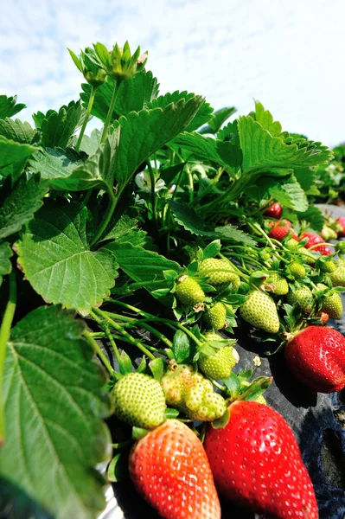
the unripe green strawberry at pixel x=192, y=394 distance from viewpoint = 20.2 cm
estimated depth of the green stalk at pixel x=155, y=318 = 23.5 cm
the spot at x=16, y=406 depth from viewpoint = 15.7 cm
